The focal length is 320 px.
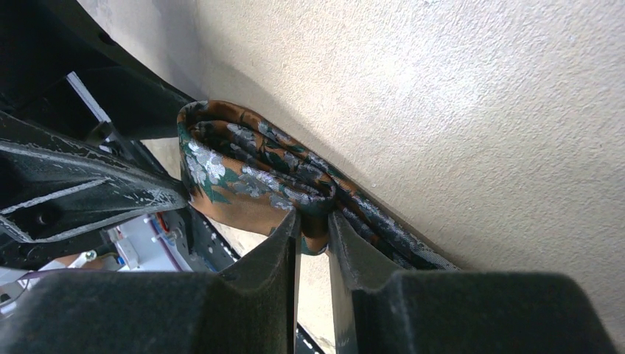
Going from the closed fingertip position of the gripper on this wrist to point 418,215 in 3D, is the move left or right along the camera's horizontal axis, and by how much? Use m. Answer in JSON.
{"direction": "right", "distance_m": 0.040}

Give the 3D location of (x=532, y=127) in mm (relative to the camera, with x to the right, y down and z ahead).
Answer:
(56, -14, 83)

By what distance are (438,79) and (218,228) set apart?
0.251 metres

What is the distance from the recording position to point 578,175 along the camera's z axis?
0.080m

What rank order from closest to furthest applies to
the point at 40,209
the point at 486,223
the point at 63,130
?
the point at 486,223, the point at 40,209, the point at 63,130

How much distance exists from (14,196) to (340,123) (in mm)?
153

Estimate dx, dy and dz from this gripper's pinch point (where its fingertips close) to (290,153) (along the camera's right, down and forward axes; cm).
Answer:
(-1.2, -2.9, 0.4)

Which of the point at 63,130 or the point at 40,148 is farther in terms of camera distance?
the point at 63,130

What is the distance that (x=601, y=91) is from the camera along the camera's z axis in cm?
7.1

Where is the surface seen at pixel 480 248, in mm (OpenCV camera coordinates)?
(55, 23, 109)

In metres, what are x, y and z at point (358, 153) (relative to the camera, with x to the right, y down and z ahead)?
(0.016, -0.012, 0.131)

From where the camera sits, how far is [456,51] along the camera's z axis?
8.8cm

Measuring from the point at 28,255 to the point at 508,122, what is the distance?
0.377m

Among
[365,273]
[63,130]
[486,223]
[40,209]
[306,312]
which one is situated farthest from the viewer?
[306,312]

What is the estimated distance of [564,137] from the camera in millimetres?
79

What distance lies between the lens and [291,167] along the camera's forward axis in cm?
15.2

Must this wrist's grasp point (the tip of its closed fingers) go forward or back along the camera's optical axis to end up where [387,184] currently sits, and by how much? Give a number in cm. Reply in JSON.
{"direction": "back", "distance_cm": 2.3}

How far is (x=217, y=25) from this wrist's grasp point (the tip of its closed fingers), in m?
0.109

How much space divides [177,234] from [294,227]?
0.885 feet

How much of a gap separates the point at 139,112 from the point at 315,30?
13.5 centimetres

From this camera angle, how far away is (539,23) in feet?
0.240

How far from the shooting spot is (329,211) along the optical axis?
139 millimetres

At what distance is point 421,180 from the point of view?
0.376ft

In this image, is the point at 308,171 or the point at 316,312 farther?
the point at 316,312

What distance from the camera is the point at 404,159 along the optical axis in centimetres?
11.6

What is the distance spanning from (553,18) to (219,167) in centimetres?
12.7

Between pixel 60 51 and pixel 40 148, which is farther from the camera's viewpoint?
pixel 60 51
